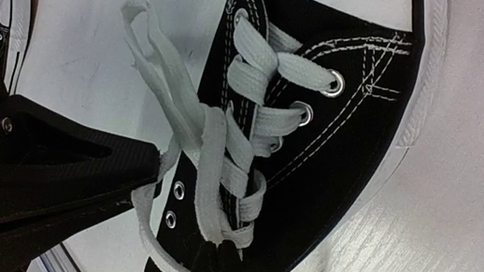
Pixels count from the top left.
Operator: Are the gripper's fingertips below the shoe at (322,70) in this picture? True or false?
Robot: True
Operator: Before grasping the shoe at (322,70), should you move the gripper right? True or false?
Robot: True
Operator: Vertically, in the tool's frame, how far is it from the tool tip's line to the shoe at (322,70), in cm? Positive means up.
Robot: 5.0
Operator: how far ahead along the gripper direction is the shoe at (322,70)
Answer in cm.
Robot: 2.8
